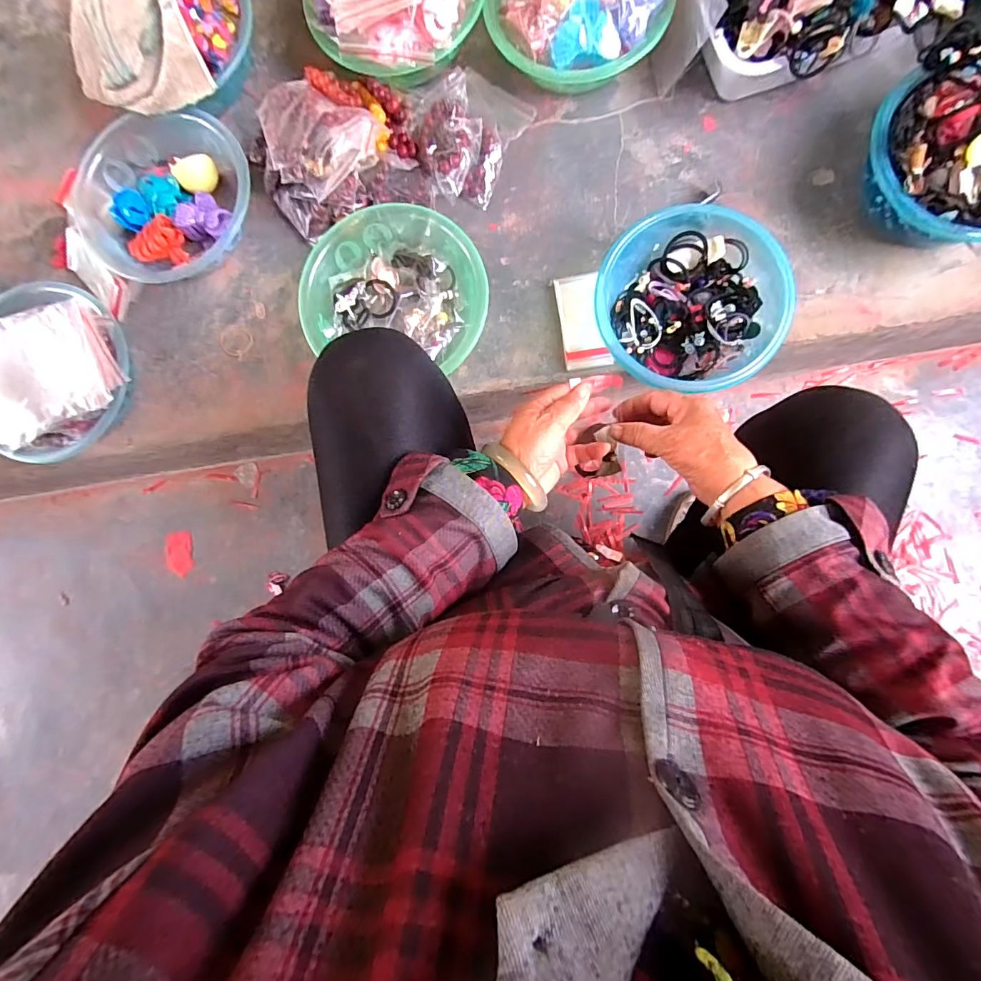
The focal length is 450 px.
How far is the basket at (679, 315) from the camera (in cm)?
57.8
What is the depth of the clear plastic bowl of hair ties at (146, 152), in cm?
63.6
